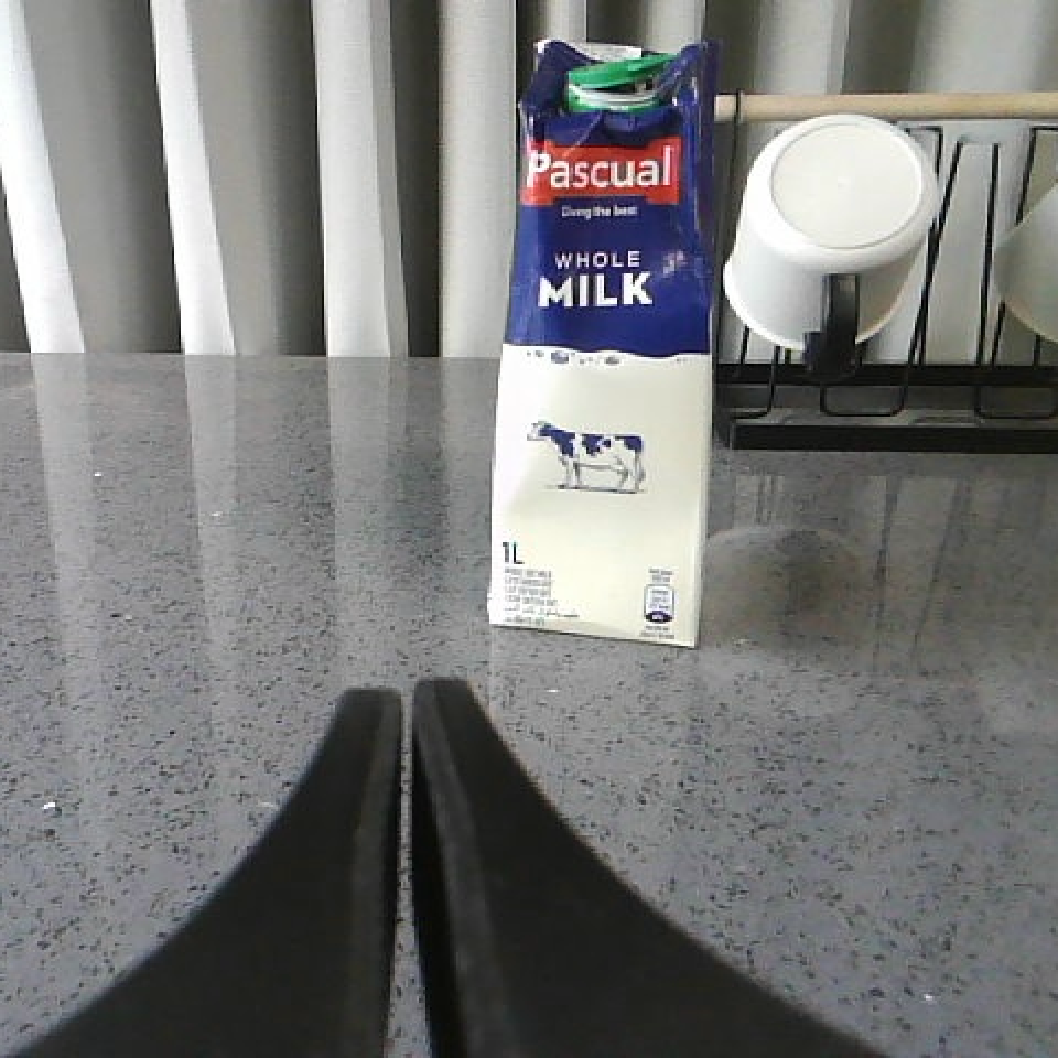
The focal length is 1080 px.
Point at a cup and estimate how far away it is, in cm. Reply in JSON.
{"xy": [840, 199], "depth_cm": 51.7}
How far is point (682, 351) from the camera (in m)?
0.346
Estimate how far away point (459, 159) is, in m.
0.747
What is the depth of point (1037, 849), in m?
0.288
